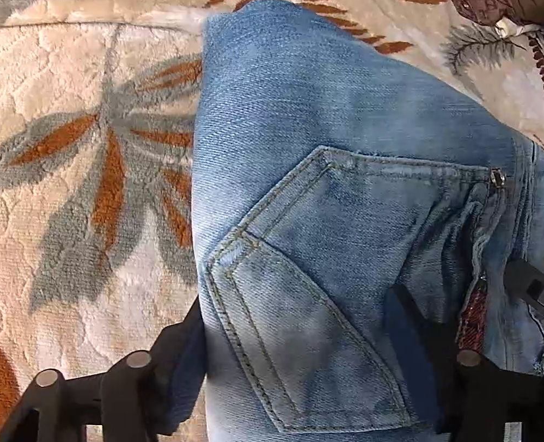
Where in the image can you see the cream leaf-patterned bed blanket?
[47, 154]

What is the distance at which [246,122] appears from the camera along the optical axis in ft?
0.363

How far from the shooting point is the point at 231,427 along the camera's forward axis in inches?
3.68

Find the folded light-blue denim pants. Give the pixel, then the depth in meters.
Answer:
(330, 241), 0.108 meters

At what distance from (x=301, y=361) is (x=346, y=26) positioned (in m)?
0.227

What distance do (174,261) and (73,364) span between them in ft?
0.222

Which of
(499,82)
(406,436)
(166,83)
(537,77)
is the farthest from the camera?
(537,77)

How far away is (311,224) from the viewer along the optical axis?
0.107 meters

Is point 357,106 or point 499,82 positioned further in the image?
point 499,82

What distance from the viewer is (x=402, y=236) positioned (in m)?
0.113

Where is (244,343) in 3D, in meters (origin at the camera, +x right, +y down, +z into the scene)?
(-0.009, 0.037, 0.097)

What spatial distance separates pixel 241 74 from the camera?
0.377 feet

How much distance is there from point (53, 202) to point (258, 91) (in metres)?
0.103

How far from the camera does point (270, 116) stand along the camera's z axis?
0.110 meters

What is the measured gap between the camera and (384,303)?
0.107 m

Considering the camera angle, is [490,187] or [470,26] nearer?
[490,187]

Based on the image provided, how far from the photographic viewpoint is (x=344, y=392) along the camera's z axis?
0.317ft

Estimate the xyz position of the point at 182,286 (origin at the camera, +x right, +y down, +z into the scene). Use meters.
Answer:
(-0.039, 0.028, 0.141)

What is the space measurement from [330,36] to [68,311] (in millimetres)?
160
